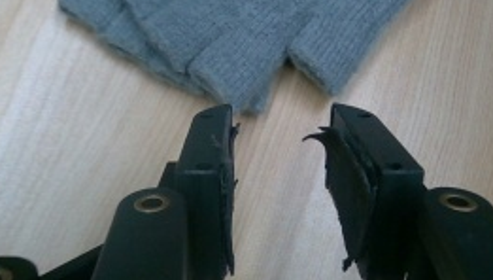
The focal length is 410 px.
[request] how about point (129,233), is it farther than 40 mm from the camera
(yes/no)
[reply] Yes
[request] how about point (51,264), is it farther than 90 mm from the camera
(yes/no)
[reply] Yes
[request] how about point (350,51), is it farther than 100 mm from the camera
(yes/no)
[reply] Yes
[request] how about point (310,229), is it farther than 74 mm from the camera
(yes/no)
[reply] Yes
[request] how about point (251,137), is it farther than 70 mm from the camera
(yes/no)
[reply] Yes
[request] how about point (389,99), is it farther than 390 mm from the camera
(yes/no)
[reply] No
